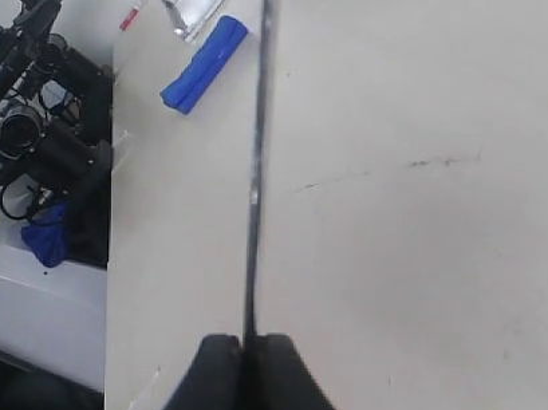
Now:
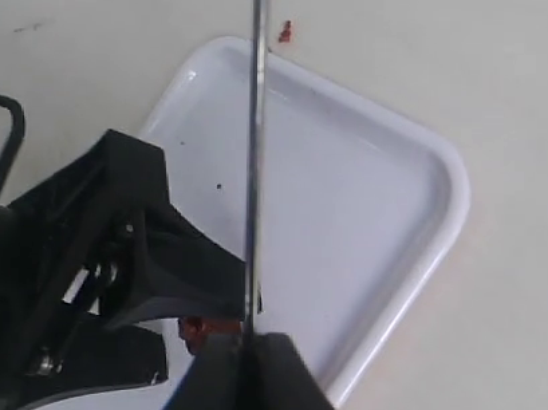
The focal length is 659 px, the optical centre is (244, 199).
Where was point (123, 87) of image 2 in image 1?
out of view
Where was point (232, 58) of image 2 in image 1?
out of view
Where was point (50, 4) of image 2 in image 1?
[469, 139]
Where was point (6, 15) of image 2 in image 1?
[395, 145]
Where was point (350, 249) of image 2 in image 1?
out of view
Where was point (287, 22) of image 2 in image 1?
out of view
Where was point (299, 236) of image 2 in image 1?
out of view
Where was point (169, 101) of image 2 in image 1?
out of view
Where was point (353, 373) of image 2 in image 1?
out of view
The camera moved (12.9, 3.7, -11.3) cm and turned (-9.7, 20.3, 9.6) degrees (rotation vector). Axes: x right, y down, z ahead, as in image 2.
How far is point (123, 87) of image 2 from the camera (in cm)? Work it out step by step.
In image 1: out of view, so can't triangulate
Depth by eye ≈ 41.5 cm
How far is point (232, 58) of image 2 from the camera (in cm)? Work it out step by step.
In image 1: out of view, so can't triangulate
Depth by eye ≈ 35.3 cm
